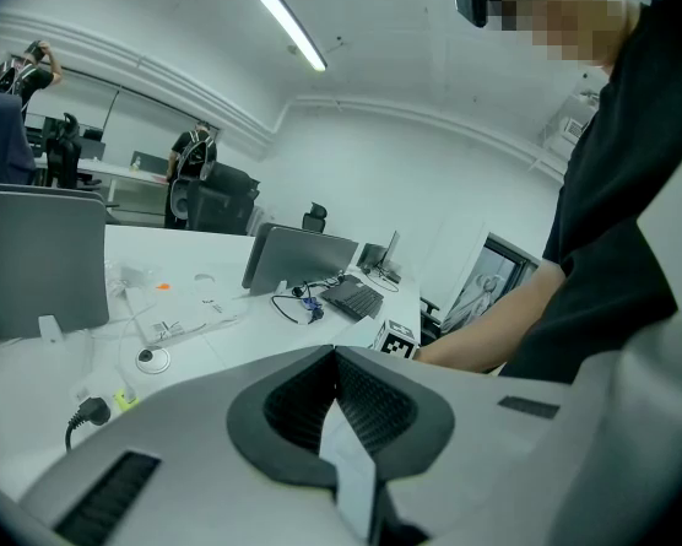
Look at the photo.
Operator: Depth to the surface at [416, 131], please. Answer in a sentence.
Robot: The distance between the lens and the surface at [416, 131] is 221.0 cm.
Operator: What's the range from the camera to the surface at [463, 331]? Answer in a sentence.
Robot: Measured from the camera, the surface at [463, 331] is 32.0 cm away.
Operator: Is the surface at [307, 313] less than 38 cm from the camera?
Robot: no
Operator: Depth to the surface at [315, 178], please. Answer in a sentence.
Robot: The surface at [315, 178] has a depth from the camera of 290.7 cm.
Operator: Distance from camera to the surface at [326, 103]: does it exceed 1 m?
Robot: yes
